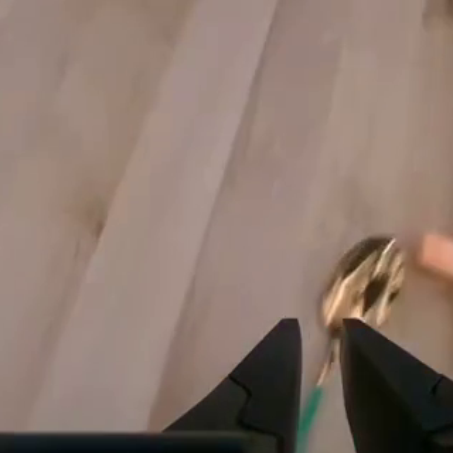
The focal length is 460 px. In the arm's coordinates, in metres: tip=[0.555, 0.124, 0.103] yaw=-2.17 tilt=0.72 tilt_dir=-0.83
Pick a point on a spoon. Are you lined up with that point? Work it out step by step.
Spoon: pixel (368, 273)
Spot straight below the gripper: (259, 373)
Error right in the image ≈ 0.047 m
Error up in the image ≈ 0.044 m
Image right, in the arm's axes = (cos(yaw), sin(yaw)) = (cos(-2.17), sin(-2.17)) = (-0.564, -0.826)
Image up, in the arm's axes = (-sin(yaw), cos(yaw)) = (0.826, -0.564)
Move = error right · image right + error up · image up = 0.047 · (-0.564, -0.826) + 0.044 · (0.826, -0.564) = (0.010, -0.064) m
Goal = tip + move = (0.555, 0.124) + (0.010, -0.064) = (0.565, 0.060) m
Distance to move = √(0.010² + (-0.064)²) = 0.065 m
Lined up (within 0.02 m)? 0.065 ≥ 0.02, so no
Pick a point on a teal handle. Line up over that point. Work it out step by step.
Teal handle: pixel (312, 401)
Spot straight below the gripper: (259, 373)
Error right in the image ≈ 0.025 m
Error up in the image ≈ -0.012 m
Image right, in the arm's axes = (cos(yaw), sin(yaw)) = (cos(-2.17), sin(-2.17)) = (-0.564, -0.826)
Image up, in the arm's axes = (-sin(yaw), cos(yaw)) = (0.826, -0.564)
Move = error right · image right + error up · image up = 0.025 · (-0.564, -0.826) + (-0.012) · (0.826, -0.564) = (-0.024, -0.014) m
Goal = tip + move = (0.555, 0.124) + (-0.024, -0.014) = (0.531, 0.110) m
Distance to move = √((-0.024)² + (-0.014)²) = 0.028 m
Lined up to begin with (within 0.02 m)? 0.028 ≥ 0.02, so no
